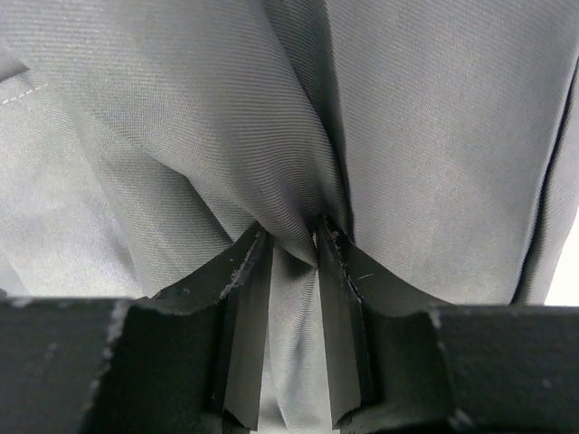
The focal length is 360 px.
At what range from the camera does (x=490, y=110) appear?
0.412 ft

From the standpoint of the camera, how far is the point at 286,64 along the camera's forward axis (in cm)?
11.6

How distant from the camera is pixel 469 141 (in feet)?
0.427

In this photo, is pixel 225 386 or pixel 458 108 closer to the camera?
pixel 225 386

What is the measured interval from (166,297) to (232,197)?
6.2 cm

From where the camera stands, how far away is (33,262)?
175mm

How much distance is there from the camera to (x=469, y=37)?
0.373 feet

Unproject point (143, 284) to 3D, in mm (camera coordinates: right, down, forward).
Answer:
(-66, 25, 160)

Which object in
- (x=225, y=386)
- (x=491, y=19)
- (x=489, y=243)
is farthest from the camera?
(x=489, y=243)

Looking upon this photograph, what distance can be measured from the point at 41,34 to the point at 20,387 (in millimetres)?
116

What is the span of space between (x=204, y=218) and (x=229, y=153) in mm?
35

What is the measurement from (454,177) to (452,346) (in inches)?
4.59

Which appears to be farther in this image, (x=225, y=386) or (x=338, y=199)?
(x=338, y=199)

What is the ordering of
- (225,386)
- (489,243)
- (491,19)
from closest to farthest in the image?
(225,386)
(491,19)
(489,243)

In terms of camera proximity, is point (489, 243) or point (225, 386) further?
point (489, 243)

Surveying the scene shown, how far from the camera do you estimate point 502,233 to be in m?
0.151

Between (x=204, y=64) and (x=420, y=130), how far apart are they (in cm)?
7.8

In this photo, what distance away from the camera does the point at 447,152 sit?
13.1cm

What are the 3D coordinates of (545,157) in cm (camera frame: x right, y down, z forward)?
(9.8, -2.7, 13.3)

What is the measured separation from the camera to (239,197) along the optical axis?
129mm

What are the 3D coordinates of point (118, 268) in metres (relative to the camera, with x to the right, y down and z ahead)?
(-0.082, 0.019, 0.169)

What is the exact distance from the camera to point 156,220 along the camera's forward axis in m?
0.141

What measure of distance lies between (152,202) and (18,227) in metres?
0.078
